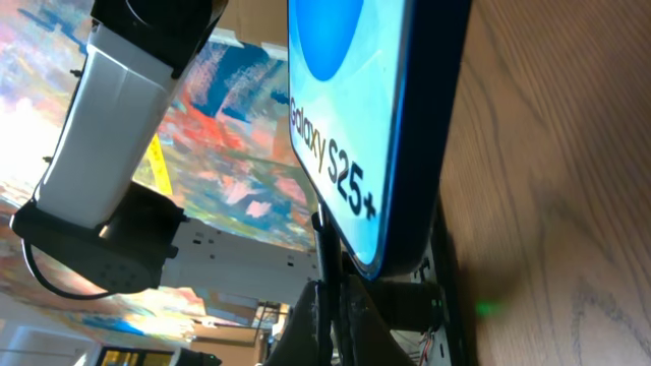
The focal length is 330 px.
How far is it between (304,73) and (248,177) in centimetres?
116.1

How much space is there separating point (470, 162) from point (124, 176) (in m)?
0.416

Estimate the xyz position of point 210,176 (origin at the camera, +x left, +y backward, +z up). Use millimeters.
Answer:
(415, -1222, 18)

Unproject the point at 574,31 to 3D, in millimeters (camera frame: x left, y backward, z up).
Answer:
(-252, -326, 150)

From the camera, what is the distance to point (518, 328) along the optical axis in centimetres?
33.2

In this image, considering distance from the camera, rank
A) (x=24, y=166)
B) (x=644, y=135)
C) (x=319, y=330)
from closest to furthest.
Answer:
(x=319, y=330) < (x=644, y=135) < (x=24, y=166)

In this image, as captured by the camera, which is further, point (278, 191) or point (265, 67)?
point (278, 191)

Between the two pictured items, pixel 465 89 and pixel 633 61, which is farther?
pixel 465 89

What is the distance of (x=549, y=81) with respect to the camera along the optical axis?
1.134 feet

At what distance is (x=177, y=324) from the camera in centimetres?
341.2

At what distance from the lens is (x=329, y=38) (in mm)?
63

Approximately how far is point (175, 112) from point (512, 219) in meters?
0.920

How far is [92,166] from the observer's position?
0.254 metres

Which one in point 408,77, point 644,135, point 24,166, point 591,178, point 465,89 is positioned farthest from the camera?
point 24,166

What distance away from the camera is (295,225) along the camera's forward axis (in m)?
1.488

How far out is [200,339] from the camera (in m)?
3.696

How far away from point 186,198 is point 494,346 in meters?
1.251

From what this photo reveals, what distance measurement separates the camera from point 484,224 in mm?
408

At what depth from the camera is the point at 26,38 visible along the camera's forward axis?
82.0 centimetres

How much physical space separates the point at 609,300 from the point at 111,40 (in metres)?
0.400

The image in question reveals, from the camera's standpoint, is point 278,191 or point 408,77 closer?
point 408,77

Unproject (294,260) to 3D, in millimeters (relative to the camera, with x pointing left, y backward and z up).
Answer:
(32, -383, -92)

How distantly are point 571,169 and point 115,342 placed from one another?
4901 millimetres
